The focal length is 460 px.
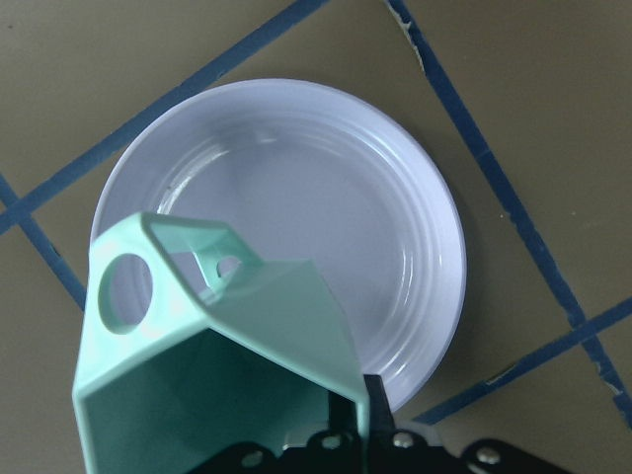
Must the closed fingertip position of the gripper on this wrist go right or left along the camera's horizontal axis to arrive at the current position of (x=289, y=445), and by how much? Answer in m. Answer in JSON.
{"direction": "left", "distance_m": 0.020}

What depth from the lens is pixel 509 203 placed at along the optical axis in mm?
256

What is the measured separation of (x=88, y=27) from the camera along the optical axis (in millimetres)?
247

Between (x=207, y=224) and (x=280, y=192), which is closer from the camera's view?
(x=207, y=224)

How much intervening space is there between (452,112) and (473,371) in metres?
0.153

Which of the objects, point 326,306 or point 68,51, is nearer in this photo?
point 326,306

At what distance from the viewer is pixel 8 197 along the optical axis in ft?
0.873

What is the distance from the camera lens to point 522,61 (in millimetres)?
242

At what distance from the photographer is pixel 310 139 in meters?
0.247

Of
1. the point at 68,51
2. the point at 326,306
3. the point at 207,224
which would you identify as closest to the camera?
the point at 326,306

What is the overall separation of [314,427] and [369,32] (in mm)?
199

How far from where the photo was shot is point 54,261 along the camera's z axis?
0.272 metres

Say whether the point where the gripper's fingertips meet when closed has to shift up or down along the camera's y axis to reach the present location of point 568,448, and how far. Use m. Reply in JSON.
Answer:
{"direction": "down", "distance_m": 0.073}

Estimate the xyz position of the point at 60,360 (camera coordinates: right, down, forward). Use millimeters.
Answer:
(-161, 76, 284)

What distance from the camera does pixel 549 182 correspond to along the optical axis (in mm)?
253

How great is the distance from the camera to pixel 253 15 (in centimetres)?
24.3

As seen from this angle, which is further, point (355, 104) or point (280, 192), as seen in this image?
point (280, 192)

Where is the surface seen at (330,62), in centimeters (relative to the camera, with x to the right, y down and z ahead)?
(0.6, -9.5, 24.6)

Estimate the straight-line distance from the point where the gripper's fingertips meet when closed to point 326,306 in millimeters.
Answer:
44

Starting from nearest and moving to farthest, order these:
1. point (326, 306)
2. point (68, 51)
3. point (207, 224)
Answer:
point (326, 306), point (207, 224), point (68, 51)

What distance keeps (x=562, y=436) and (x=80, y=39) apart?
36.4 centimetres

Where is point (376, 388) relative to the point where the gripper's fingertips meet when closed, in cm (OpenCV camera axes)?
(0.6, -1.0, -1.4)

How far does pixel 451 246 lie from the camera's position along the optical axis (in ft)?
0.788

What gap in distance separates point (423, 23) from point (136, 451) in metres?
0.235

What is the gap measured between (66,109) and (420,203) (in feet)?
0.664

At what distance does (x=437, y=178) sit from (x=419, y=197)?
0.016 m

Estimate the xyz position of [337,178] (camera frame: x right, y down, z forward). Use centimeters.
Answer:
(1.0, -3.4, 25.4)
